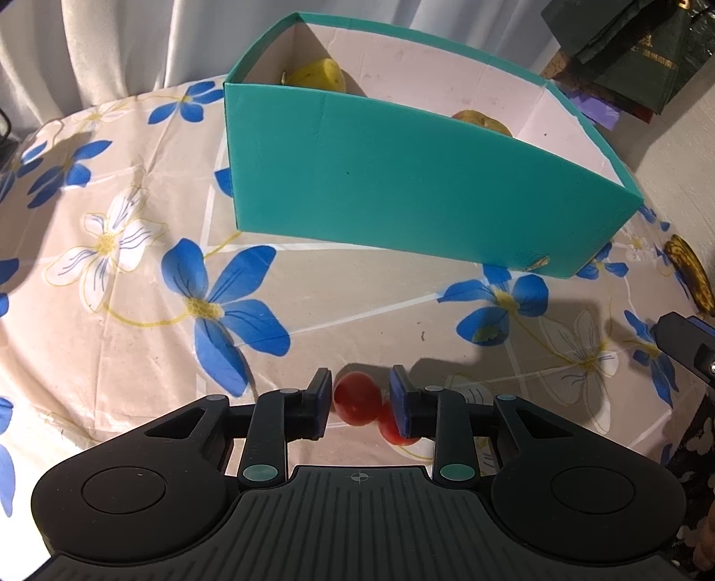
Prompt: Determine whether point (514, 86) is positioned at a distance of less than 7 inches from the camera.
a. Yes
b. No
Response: b.

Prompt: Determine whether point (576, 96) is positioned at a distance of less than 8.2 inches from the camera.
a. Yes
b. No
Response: b.

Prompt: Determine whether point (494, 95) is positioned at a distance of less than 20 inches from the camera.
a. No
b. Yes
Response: b.

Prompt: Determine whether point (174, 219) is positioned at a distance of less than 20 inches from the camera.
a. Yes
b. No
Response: a.

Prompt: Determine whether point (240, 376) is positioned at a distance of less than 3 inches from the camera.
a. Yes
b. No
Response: b.

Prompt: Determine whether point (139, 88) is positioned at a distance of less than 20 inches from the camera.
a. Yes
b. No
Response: a.

